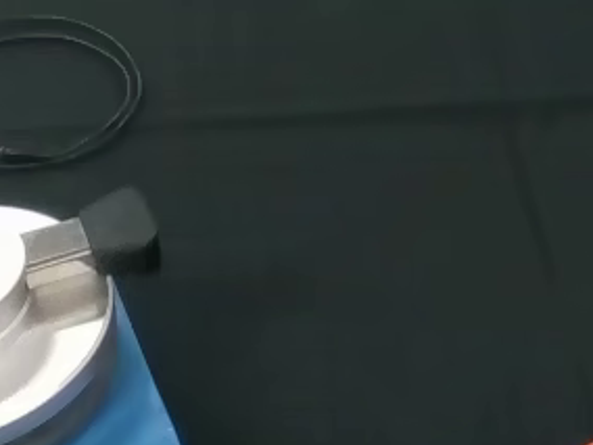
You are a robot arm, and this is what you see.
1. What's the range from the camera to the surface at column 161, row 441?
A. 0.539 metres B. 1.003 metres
A. 0.539 metres
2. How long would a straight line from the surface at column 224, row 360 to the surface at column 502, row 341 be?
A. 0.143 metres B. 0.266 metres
A. 0.143 metres
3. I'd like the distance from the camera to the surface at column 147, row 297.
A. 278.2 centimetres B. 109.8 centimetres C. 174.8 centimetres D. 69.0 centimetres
D. 69.0 centimetres
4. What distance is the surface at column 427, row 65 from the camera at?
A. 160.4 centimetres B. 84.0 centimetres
B. 84.0 centimetres
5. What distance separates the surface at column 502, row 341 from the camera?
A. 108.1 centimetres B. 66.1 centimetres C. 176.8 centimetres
B. 66.1 centimetres
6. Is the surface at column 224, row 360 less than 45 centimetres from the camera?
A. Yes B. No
B. No
